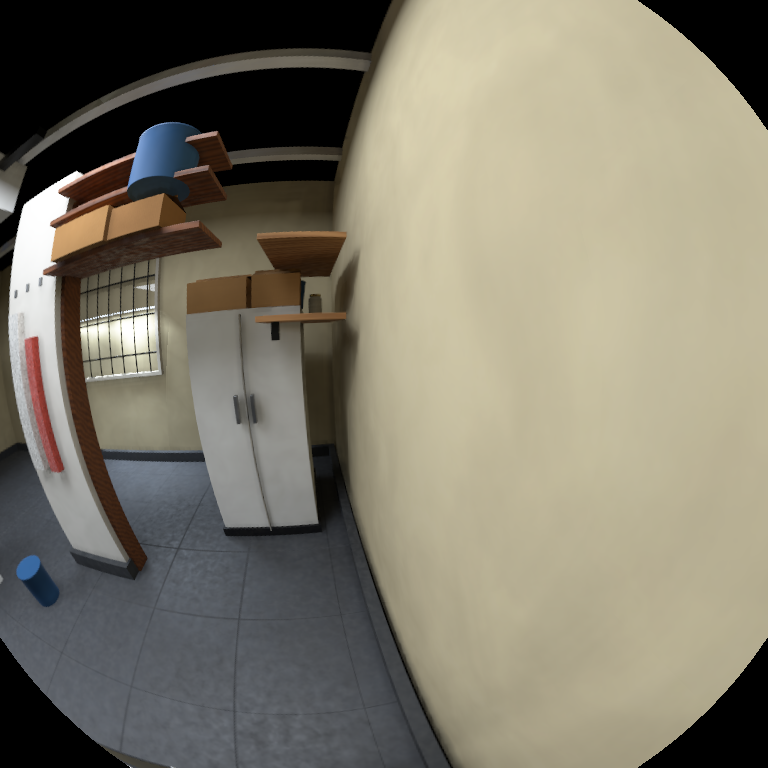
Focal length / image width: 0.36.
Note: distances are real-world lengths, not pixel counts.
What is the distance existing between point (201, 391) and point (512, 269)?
1.788 m

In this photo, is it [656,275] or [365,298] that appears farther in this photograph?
[365,298]

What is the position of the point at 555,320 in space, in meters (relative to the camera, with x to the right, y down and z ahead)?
(0.180, -0.067, 0.248)

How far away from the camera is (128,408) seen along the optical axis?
2.455m

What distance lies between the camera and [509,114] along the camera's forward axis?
0.219m

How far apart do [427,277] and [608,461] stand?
479mm

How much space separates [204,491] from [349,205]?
2821 millimetres

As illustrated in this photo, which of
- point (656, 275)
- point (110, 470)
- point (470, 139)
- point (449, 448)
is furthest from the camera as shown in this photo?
point (110, 470)

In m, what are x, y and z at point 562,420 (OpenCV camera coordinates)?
(0.186, 0.038, 0.247)

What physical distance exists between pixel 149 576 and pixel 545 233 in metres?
2.474

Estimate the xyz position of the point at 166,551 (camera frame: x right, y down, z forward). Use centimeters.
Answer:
(-164.0, 126.3, 135.8)

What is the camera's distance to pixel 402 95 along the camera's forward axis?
52.6 centimetres

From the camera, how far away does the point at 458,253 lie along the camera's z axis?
42.0cm

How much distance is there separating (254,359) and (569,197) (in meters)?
1.678

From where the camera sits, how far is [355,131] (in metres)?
1.284

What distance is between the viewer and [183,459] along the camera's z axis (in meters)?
2.725

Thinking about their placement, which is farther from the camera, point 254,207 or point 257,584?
point 254,207

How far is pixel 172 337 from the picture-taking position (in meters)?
2.503

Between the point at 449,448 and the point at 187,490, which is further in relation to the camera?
the point at 187,490

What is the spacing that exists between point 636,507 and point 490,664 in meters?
0.450

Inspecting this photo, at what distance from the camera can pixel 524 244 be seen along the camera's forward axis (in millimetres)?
273

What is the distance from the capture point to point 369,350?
1.138m

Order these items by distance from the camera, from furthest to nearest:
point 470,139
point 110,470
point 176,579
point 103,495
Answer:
point 110,470, point 176,579, point 103,495, point 470,139
